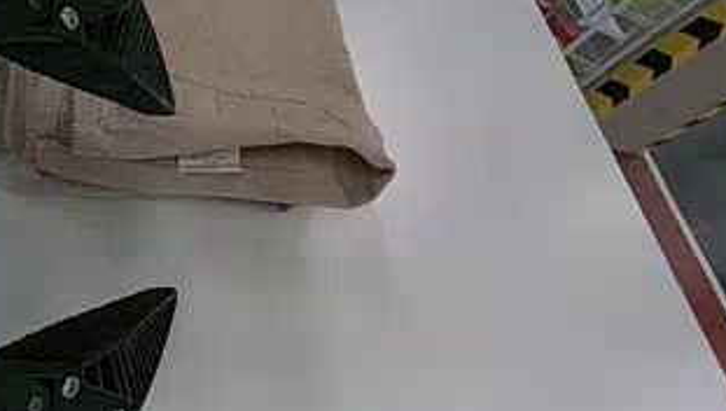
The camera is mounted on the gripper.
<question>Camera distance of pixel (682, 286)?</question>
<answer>Maybe 239.4 cm.</answer>
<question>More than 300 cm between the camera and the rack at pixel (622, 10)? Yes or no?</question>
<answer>no</answer>
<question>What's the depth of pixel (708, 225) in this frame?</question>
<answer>The camera is 294.9 cm from pixel (708, 225).</answer>
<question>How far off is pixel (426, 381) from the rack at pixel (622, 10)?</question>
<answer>About 157.9 cm apart.</answer>
